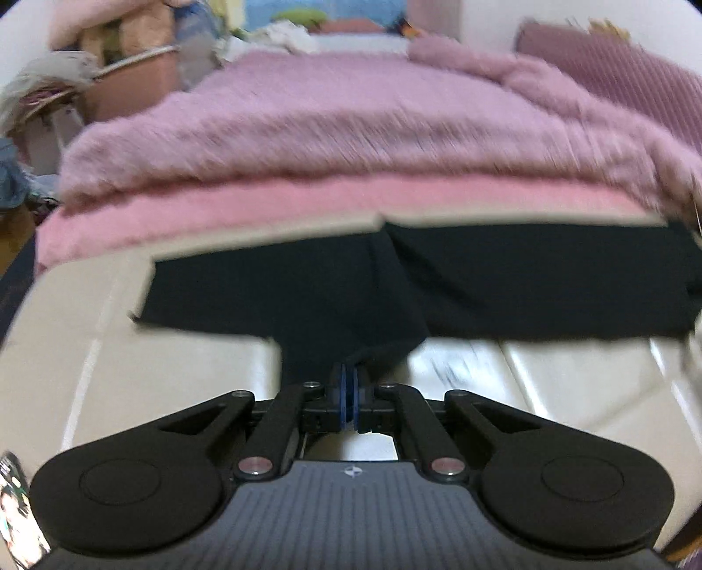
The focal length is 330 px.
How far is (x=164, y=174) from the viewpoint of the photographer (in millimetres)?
400

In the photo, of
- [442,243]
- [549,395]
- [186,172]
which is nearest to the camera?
[549,395]

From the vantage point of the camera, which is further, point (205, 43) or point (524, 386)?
point (205, 43)

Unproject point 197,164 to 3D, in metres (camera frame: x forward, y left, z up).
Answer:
(0.401, 0.215, 0.183)

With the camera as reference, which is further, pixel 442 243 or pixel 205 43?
pixel 205 43

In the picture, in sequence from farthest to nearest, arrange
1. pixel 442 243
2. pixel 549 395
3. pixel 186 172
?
pixel 186 172, pixel 442 243, pixel 549 395

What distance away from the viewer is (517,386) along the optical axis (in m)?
0.231

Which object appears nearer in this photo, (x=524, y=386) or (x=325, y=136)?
(x=524, y=386)

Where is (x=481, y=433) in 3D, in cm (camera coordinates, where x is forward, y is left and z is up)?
(7.0, -3.2, -3.4)

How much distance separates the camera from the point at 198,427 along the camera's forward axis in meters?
0.078

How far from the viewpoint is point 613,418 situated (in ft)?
0.641

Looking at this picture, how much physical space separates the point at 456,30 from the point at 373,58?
76.7 centimetres

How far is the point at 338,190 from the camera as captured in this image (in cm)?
43.3

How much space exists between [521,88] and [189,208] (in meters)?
1.288

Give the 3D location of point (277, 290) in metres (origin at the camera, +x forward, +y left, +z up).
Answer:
(0.305, 0.069, 0.003)

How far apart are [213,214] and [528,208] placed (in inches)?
17.91

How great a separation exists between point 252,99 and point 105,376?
2.341ft

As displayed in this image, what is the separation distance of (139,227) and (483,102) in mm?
794

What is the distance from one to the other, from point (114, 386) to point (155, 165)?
0.322m

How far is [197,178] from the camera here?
1.363 ft

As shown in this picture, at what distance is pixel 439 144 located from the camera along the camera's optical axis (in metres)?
0.429

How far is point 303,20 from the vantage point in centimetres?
167.6

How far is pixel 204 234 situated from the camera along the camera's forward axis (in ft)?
1.319
